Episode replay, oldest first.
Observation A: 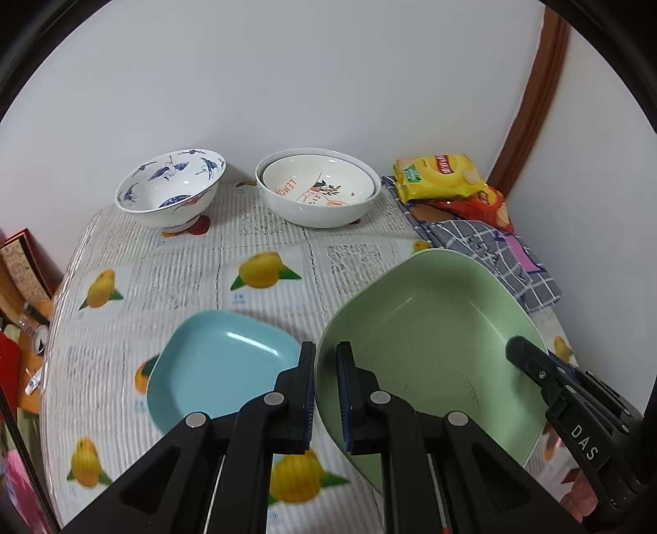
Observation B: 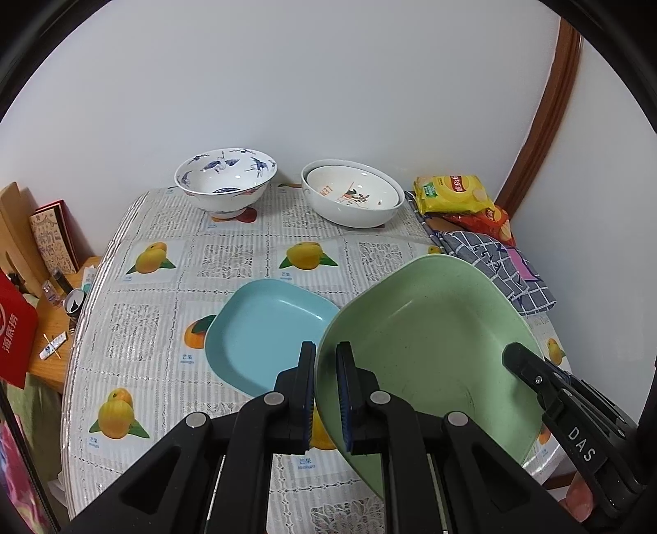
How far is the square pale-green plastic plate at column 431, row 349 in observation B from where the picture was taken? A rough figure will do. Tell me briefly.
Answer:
15 cm from the camera.
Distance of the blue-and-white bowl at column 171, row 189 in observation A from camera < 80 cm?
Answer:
yes
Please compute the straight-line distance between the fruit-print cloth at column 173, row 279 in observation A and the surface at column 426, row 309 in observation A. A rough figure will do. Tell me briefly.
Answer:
About 30 cm apart.
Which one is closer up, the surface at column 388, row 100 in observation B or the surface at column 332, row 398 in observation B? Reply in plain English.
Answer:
Should be the surface at column 332, row 398 in observation B.
